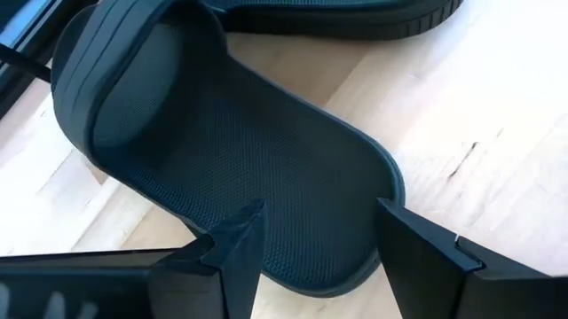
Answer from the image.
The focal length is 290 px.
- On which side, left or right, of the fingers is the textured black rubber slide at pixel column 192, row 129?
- Left
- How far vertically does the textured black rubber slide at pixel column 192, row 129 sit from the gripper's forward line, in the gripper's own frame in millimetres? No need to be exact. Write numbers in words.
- Fifteen millimetres up
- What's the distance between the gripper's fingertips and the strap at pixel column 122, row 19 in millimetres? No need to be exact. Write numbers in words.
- One hundred seventeen millimetres
